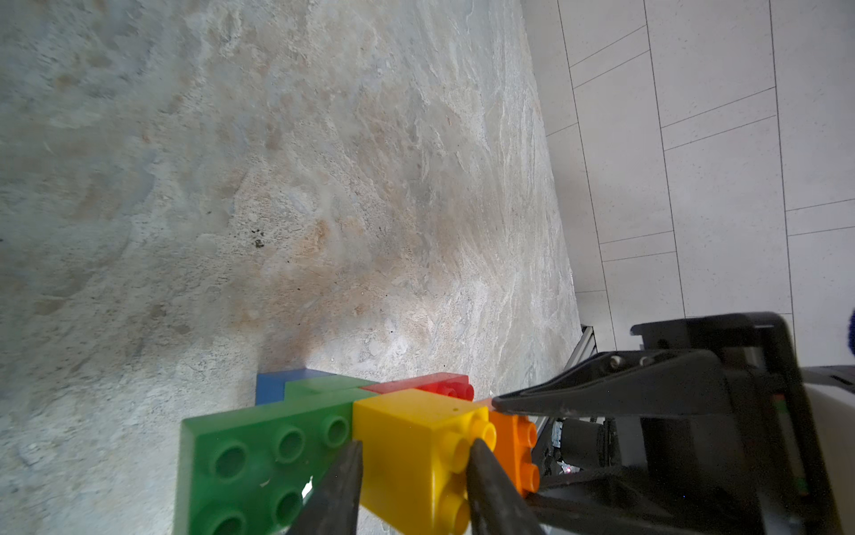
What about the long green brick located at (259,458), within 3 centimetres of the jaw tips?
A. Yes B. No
B.
